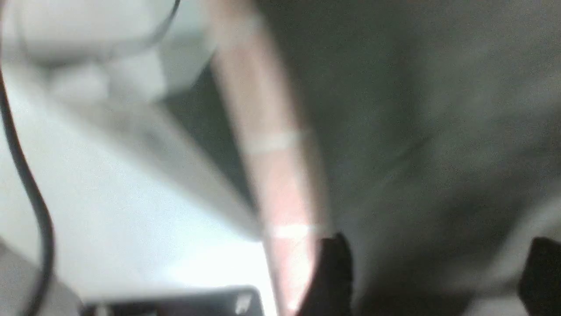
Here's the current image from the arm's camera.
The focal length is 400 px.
So which is further, point (475, 166) or point (411, 20)?

point (475, 166)

Point (356, 123) — depth? Report lengths in centimeters.

15.8

Depth estimate for point (494, 283), please. Report lengths in centimeters.

19.1

